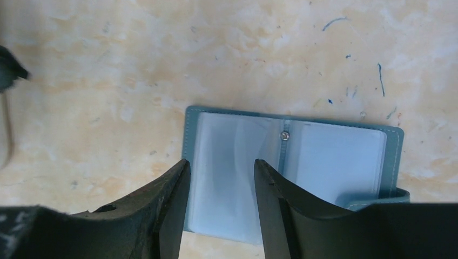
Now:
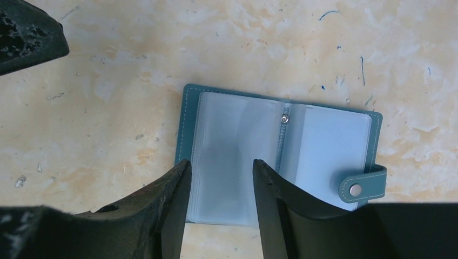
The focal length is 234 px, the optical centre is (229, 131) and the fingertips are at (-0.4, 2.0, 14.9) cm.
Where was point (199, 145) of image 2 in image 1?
[199, 161]
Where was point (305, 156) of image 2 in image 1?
[306, 175]
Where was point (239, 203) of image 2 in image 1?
[240, 216]
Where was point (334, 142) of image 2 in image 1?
[339, 161]
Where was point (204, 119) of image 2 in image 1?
[202, 137]
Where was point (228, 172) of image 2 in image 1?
[228, 186]
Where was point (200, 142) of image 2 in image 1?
[200, 158]
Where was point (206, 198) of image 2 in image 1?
[207, 210]
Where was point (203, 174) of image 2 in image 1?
[203, 187]
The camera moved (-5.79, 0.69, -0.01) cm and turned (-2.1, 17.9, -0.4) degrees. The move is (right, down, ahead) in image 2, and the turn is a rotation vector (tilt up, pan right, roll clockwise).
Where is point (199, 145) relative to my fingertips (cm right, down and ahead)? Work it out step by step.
Same point in image 1: (199, 161)
Lens distortion: small
Corrected for the turn = (199, 161) rotated by (2.1, -17.9, 0.4) degrees = (119, 154)
Shift in x = 119 − 199 = -80 px
Pixels from centre = 119 − 229 = -110 px
Depth = (focal length × move right − pixels from centre × move ahead) ÷ shift = (234 × (-5.79) − (-110) × (-0.01)) ÷ (-80) = (-1354.86 − 1.1) ÷ (-80) = -1355.96 ÷ (-80) = 16.9 cm
Right of the camera = (x − centre x) × depth ÷ focal length = (199 − 229) × 16.9 ÷ 234 = -2.2 cm
Down from the camera = (y − centre y) × depth ÷ focal length = (145 − 131) × 16.9 ÷ 234 = 1.0 cm
Offset = (right, down, depth) − fingertips = (-2.2, 1.0, 16.9) − (-0.4, 2.0, 14.9) = (-1.8, -1.0, 2.0) cm
If I closed now, would that point be between the fingertips? no
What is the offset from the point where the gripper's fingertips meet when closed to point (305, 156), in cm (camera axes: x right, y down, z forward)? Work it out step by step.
Same point in image 1: (306, 175)
Lens distortion: small
Corrected for the turn = (306, 175) rotated by (2.1, -17.9, 0.4) degrees = (230, 164)
Shift in x = 230 − 305 = -75 px
Pixels from centre = 230 − 229 = 1 px
Depth = (focal length × move right − pixels from centre × move ahead) ÷ shift = (234 × (-5.79) − 1 × (-0.01)) ÷ (-75) = (-1354.86 − (-0.01)) ÷ (-75) = -1354.85 ÷ (-75) = 18.1 cm
Right of the camera = (x − centre x) × depth ÷ focal length = (305 − 229) × 18.1 ÷ 234 = 5.9 cm
Down from the camera = (y − centre y) × depth ÷ focal length = (156 − 131) × 18.1 ÷ 234 = 1.9 cm
Offset = (right, down, depth) − fingertips = (5.9, 1.9, 18.1) − (-0.4, 2.0, 14.9) = (6.3, -0.1, 3.2) cm
If I closed now, would that point be between the fingertips? no
